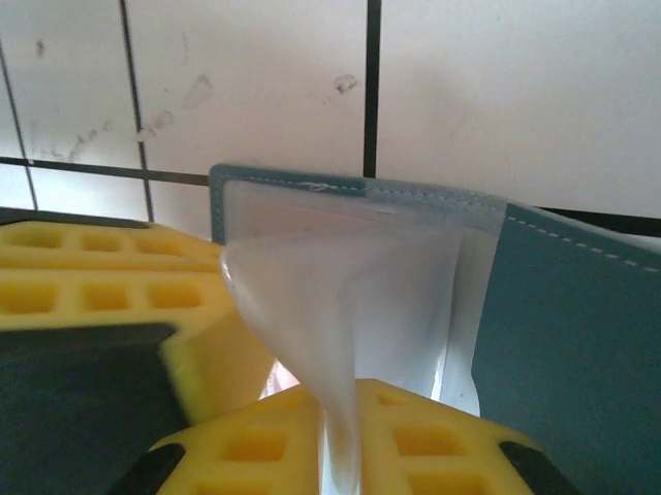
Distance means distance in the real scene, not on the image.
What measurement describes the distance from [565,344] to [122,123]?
170mm

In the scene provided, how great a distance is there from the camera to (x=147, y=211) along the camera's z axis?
0.558 ft

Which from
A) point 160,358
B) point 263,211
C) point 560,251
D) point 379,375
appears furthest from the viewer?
point 263,211

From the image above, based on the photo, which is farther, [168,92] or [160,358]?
[168,92]

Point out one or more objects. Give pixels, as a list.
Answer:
- clear sleeve (331, 310)

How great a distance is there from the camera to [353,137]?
0.112 meters

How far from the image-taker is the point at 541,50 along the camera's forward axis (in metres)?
0.085

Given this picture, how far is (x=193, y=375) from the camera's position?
0.222 feet

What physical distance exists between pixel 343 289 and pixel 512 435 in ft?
0.168

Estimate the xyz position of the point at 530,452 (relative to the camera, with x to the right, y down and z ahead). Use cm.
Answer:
(3.0, 3.0, 6.1)

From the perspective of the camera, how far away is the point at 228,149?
0.137 metres

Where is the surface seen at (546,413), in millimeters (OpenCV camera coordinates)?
(49, 37, 92)

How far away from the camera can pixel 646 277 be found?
75mm

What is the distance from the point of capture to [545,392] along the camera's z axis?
9.2 centimetres

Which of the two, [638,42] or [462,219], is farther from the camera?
[462,219]

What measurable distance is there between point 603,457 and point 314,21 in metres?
0.124

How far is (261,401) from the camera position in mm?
78
